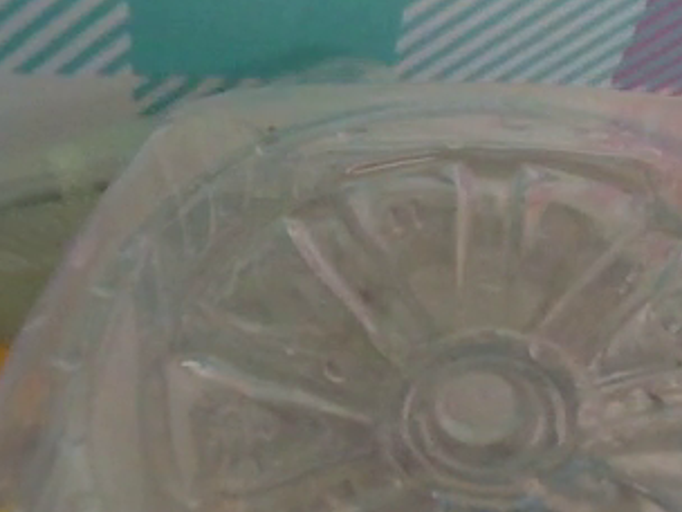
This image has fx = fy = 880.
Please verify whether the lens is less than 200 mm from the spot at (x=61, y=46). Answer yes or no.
no
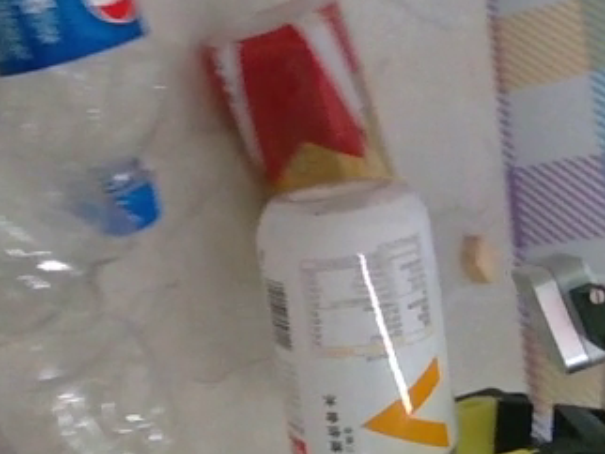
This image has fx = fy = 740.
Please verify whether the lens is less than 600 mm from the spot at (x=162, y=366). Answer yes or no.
yes
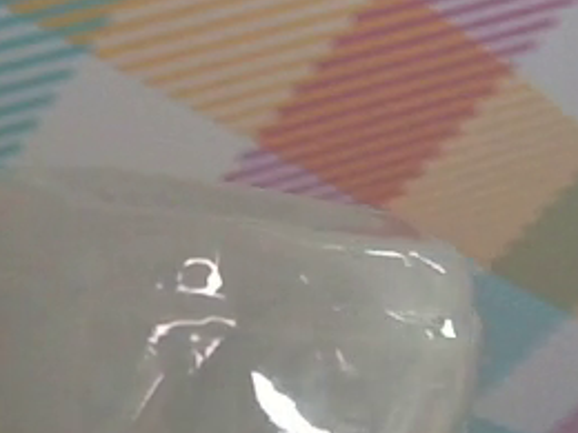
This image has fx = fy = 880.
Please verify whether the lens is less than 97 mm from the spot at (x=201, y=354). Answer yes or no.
yes
